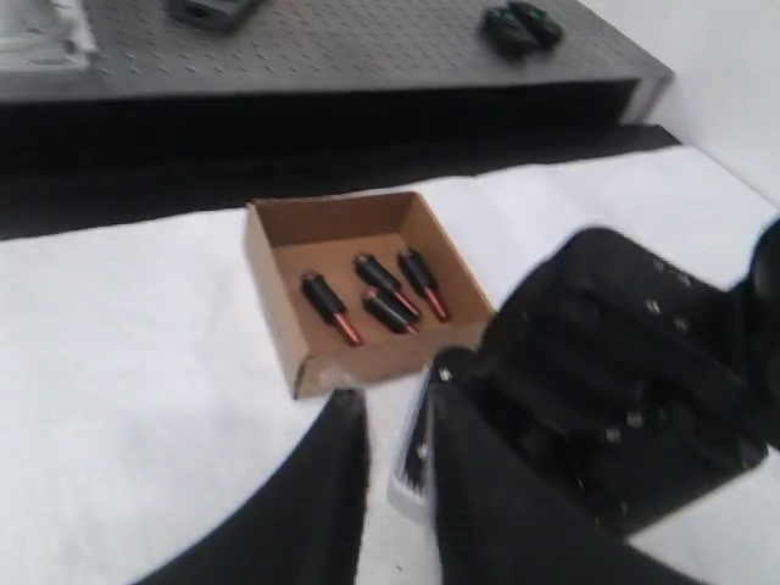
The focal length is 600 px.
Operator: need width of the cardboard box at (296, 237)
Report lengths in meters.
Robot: around 0.171 meters
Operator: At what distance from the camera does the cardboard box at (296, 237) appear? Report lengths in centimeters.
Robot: around 54.5 centimeters
